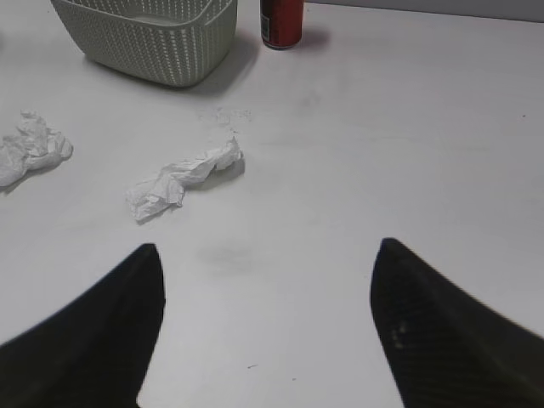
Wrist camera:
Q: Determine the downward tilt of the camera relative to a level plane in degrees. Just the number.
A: 53
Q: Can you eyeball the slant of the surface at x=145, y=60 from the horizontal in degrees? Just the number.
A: 88
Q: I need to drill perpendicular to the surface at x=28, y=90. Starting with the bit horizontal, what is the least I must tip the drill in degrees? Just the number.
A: 90
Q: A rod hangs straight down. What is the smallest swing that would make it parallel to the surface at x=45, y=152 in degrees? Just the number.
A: 67
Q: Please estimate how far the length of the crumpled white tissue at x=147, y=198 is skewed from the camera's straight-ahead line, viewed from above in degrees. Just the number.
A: 65
